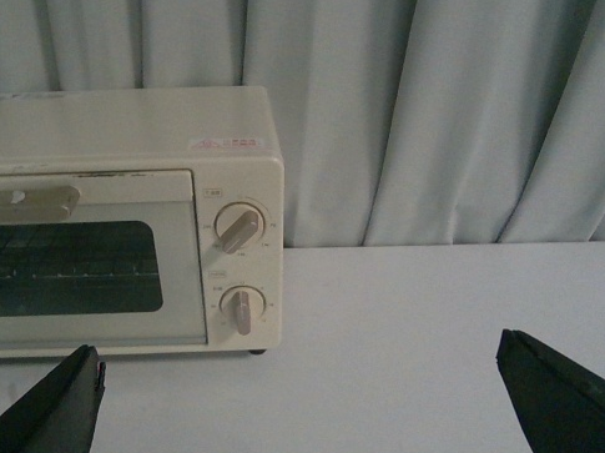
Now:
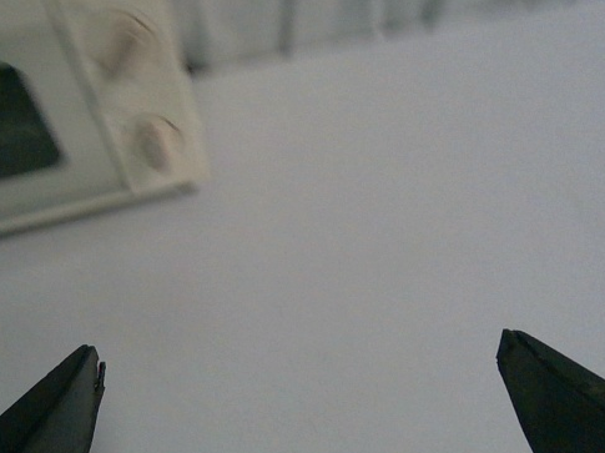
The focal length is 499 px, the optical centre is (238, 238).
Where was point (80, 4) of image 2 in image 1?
[216, 191]
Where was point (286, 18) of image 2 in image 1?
[369, 218]
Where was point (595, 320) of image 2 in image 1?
out of view
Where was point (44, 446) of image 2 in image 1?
on the gripper
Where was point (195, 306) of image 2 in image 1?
out of view
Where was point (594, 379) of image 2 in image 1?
on the gripper
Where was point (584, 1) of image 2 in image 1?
out of view
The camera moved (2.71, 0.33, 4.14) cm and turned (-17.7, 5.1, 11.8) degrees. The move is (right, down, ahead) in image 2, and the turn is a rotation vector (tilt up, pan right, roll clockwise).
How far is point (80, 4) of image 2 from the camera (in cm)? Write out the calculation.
Same point in image 1: (216, 191)
Lens distortion: small
Without the rotation = (216, 191) rotated by (17.7, -5.1, -11.8) degrees = (141, 36)
Shift in x = 141 − 80 = 61 px
Pixels from centre = 141 − 238 = -97 px
Depth = (focal length × move right − pixels from centre × move ahead) ÷ shift = (499 × 2.71 − (-97) × 4.14) ÷ 61 = (1352.29 − (-401.58)) ÷ 61 = 1753.87 ÷ 61 = 28.8 cm
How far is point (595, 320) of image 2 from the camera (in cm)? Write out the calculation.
Same point in image 1: out of view, so can't triangulate
Depth by eye ≈ 33.2 cm
